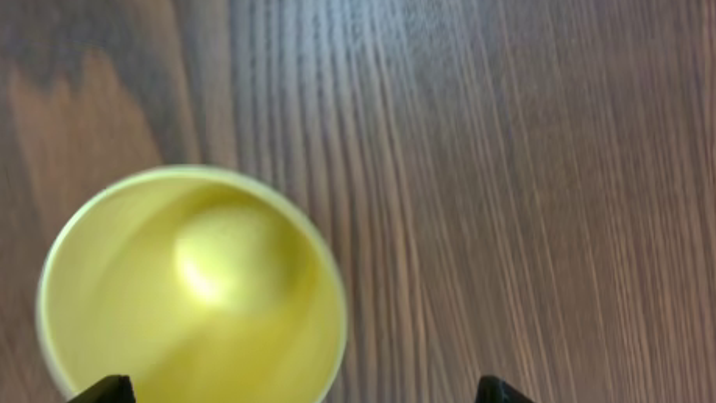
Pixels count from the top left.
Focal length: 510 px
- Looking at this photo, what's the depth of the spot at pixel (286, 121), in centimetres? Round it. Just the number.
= 20
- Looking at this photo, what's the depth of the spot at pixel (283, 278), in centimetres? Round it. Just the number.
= 20
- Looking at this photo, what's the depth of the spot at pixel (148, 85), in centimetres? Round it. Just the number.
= 20
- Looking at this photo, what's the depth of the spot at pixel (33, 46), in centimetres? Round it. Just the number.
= 19
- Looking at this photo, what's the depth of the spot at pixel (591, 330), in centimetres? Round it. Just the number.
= 22
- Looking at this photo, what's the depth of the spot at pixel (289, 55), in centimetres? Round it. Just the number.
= 20
